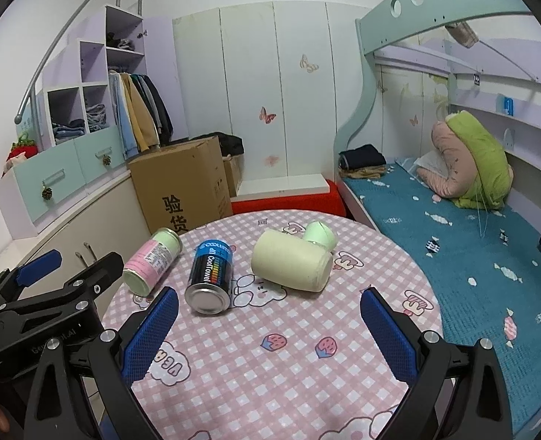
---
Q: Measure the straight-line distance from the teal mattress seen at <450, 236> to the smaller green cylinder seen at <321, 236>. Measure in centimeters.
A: ~87.2 centimeters
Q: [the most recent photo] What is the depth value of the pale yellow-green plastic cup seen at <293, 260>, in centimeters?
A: ~30.5 centimeters
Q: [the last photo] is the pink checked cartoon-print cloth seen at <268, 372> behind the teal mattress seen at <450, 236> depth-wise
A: no
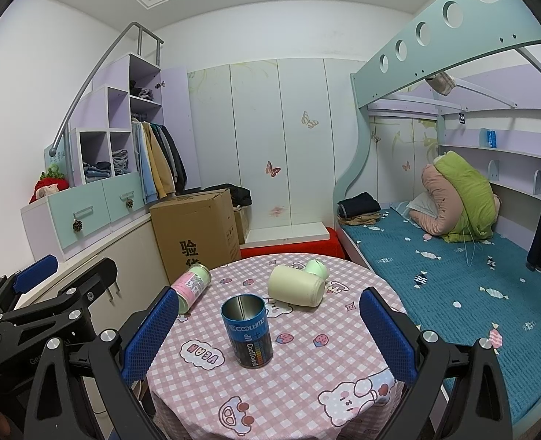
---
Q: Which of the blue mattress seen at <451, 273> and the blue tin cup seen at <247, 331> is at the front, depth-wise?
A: the blue tin cup
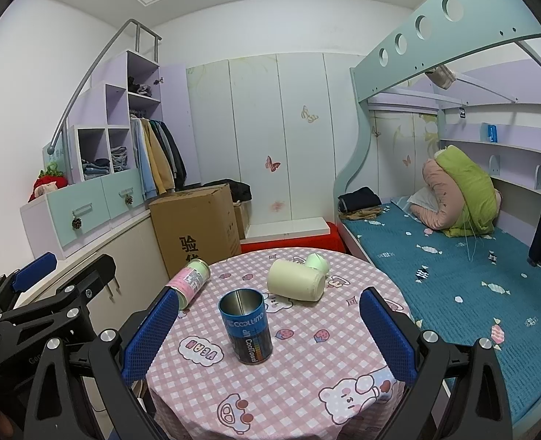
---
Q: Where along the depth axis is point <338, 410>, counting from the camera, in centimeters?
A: ~20.7 centimeters
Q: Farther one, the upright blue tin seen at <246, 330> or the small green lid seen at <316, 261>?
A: the small green lid
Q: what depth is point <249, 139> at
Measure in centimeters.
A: ~176.8 centimeters
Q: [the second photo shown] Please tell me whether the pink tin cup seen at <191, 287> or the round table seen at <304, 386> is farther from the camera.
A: the pink tin cup
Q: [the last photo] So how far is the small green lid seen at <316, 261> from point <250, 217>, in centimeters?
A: ~149.2 centimeters
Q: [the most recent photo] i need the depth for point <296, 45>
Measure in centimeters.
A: ~150.2 centimeters
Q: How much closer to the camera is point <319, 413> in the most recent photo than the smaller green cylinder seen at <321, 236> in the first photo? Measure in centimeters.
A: 15.8 centimeters
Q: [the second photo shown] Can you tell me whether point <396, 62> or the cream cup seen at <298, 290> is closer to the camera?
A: the cream cup seen at <298, 290>
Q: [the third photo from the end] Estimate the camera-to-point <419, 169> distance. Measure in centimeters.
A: ~134.5 centimeters
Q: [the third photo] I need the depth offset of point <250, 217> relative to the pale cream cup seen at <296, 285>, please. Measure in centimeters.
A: ~153.2 centimeters
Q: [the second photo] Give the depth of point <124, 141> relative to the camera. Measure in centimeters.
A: ~121.2 centimeters
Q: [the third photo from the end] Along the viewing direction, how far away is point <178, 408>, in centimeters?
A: ~17.6 centimeters
